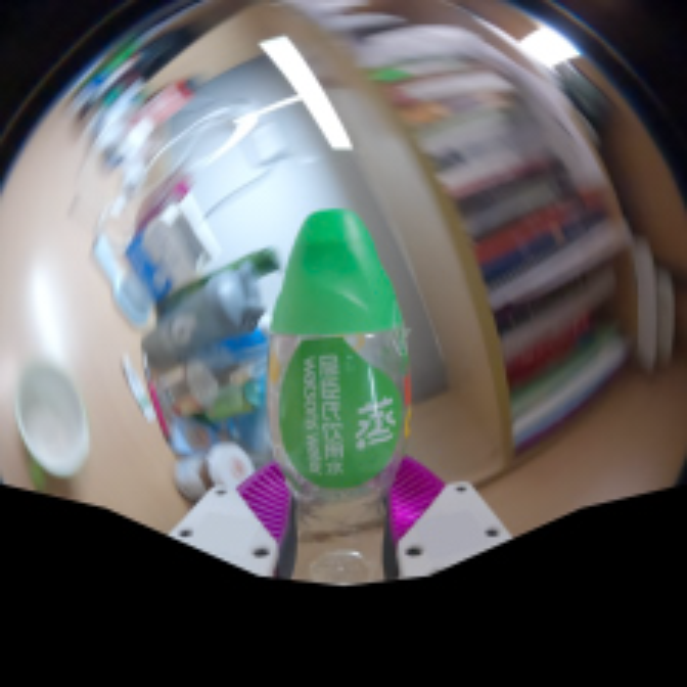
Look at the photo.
The surface at x=455, y=151 — depth in cm?

23.4 cm

What distance separates the surface at x=216, y=412 from the camera in cm?

40.3 cm

Would the surface at x=191, y=249 be farther from the viewpoint than the surface at x=458, y=415? Return a boolean.

false

Pick the nearer of the surface at x=234, y=345 and the surface at x=544, y=265.

the surface at x=544, y=265

